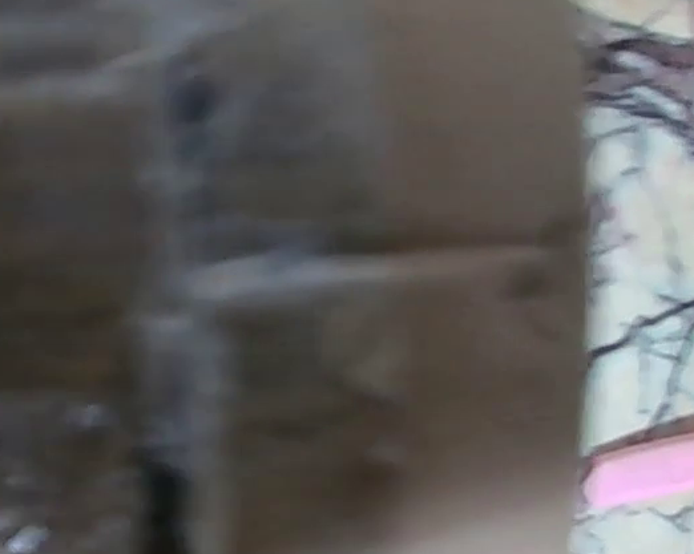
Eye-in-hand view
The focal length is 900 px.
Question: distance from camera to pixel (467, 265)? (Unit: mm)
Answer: 115

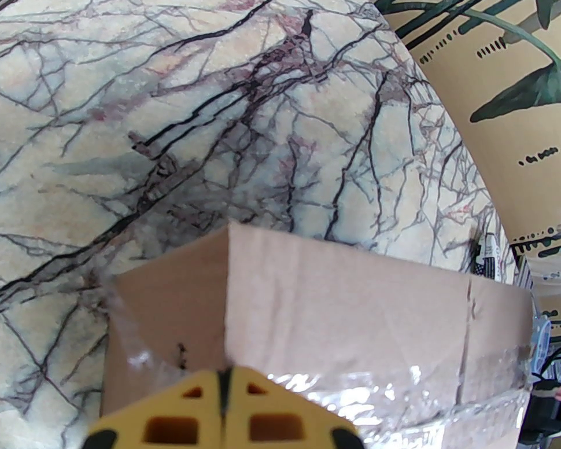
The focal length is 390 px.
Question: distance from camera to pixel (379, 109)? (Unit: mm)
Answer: 421

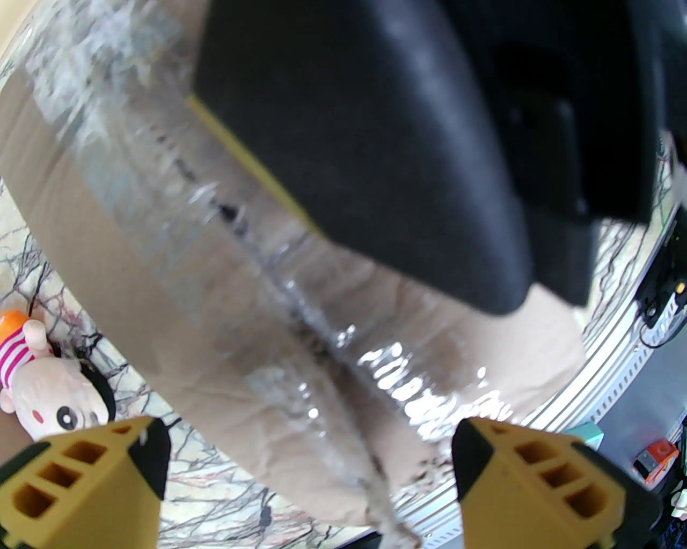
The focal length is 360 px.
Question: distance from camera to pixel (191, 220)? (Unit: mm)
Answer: 88

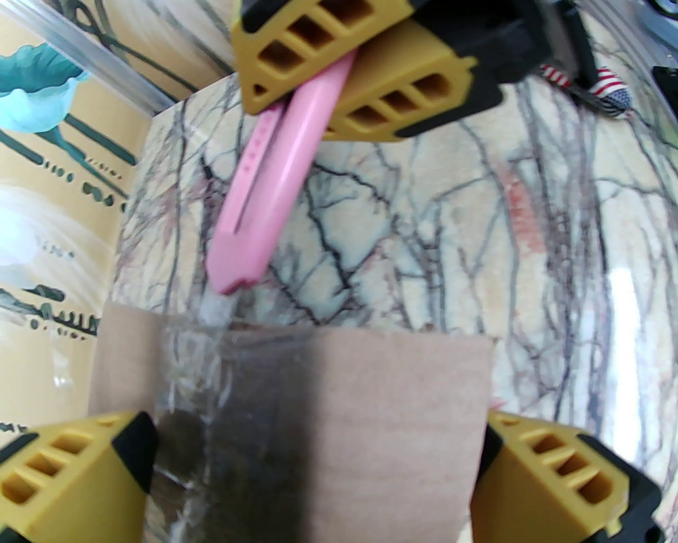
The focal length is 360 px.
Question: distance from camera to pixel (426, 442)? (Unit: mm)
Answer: 64

